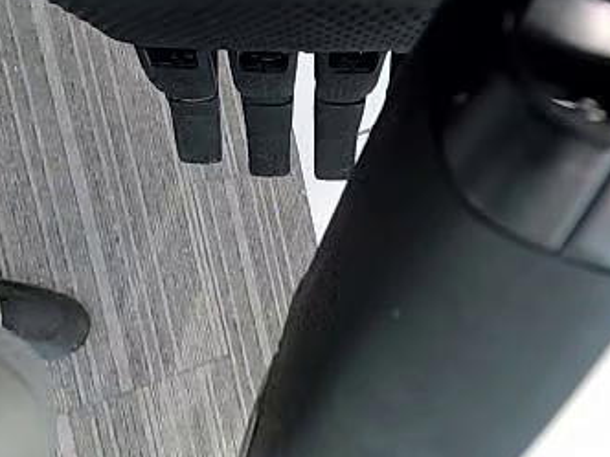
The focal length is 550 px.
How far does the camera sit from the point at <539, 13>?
41 millimetres
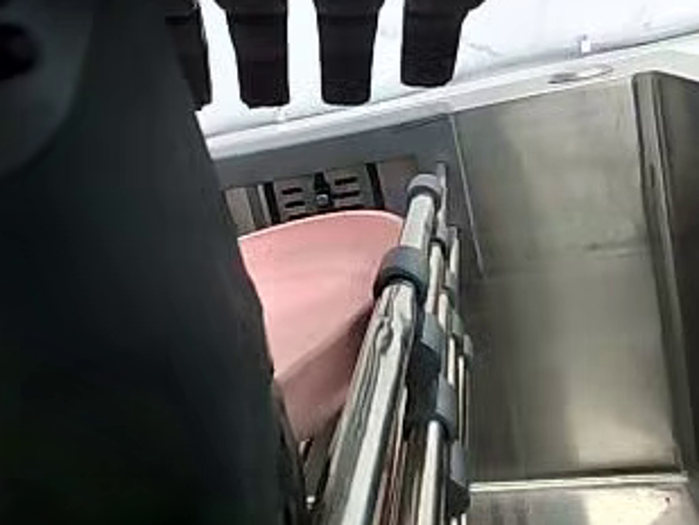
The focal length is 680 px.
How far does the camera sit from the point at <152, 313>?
60 millimetres
